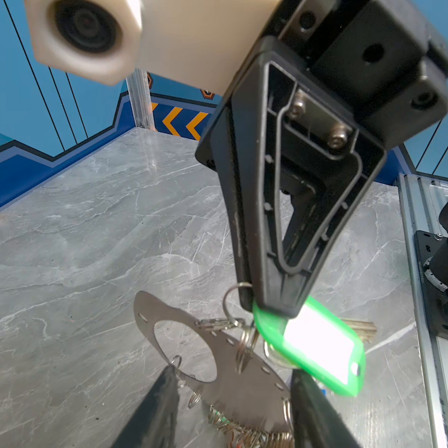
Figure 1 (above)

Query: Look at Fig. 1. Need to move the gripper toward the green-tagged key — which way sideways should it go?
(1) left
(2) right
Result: 2
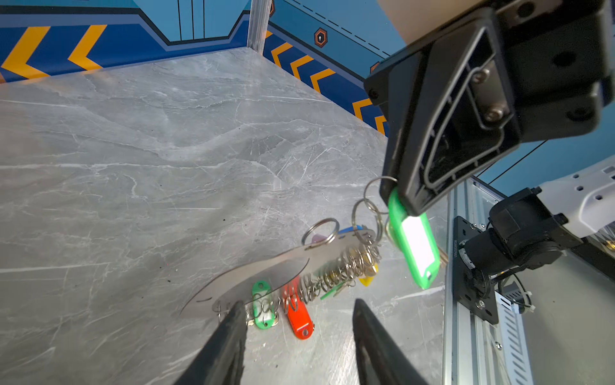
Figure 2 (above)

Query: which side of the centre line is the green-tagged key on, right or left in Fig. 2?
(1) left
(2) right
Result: 2
